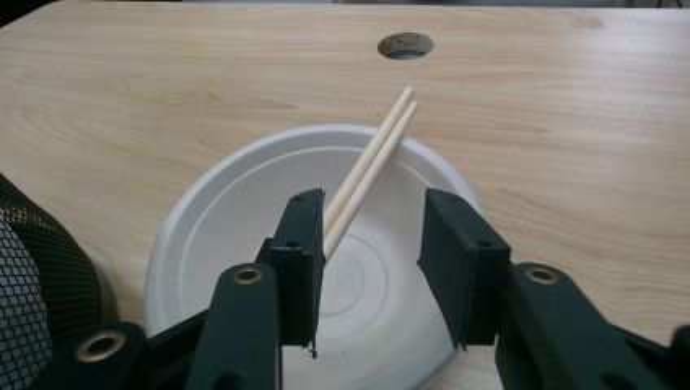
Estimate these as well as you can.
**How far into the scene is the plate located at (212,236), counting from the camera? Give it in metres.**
0.173 metres

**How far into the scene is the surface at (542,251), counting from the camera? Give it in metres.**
0.176 metres

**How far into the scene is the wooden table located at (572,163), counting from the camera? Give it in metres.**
0.209 metres

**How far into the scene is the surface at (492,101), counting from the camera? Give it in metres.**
0.255 metres

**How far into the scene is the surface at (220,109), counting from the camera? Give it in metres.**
0.294 metres

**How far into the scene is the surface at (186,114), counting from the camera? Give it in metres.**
0.296 metres

